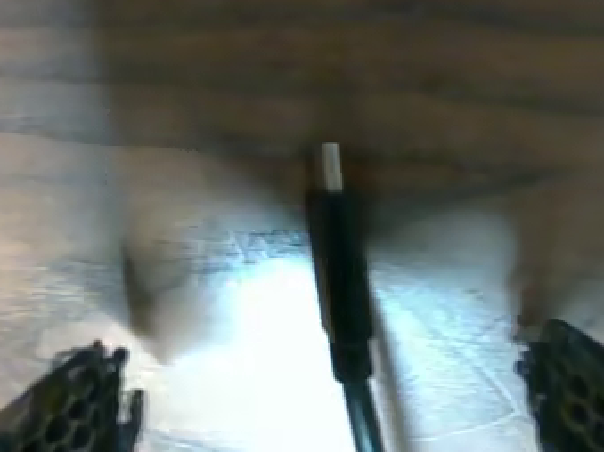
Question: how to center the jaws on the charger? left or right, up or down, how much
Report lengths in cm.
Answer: right by 0.5cm and up by 2.1cm

